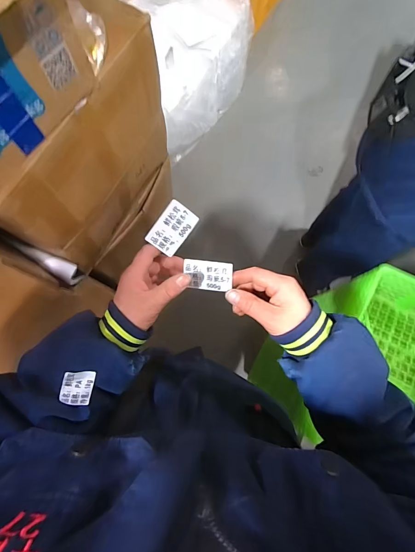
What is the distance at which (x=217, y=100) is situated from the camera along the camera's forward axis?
4.870ft

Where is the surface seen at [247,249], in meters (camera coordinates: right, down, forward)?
(0.186, -0.126, 1.425)

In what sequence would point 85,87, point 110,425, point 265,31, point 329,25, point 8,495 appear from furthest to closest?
1. point 265,31
2. point 329,25
3. point 85,87
4. point 110,425
5. point 8,495

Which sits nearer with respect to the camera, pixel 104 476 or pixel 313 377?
pixel 104 476

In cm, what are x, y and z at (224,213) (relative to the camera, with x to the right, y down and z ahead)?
(8.4, -30.2, 147.5)

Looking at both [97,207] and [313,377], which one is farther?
[97,207]

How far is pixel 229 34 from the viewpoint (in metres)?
1.372

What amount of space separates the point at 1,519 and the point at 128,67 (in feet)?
2.343

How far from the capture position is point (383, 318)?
640 millimetres

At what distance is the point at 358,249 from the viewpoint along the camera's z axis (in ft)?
2.959

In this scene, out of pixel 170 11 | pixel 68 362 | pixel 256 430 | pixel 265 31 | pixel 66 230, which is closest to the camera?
pixel 68 362

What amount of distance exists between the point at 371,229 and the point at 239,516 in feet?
2.660

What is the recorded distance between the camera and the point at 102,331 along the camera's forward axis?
341 mm

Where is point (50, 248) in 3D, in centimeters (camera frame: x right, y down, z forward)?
(-36.2, -6.4, 70.5)

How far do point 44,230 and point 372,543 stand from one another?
666 mm

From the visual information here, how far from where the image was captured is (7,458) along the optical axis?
220mm

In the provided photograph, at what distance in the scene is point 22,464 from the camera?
21.7 centimetres

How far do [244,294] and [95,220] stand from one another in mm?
565

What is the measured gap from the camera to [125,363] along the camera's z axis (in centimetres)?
33.7

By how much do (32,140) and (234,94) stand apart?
4.388 ft

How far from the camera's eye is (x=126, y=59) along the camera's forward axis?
60.3cm

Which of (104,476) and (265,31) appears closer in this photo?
(104,476)

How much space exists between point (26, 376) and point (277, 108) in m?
1.976
